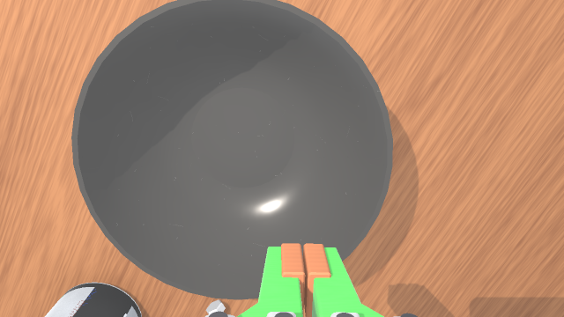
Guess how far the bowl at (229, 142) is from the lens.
Depth: 10.0 inches.
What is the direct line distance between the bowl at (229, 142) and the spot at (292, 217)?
It's about 2.6 inches.
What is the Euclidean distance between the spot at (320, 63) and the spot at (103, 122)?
The distance is about 5.0 inches.
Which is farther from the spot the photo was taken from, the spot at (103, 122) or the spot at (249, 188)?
The spot at (249, 188) sits farther back.
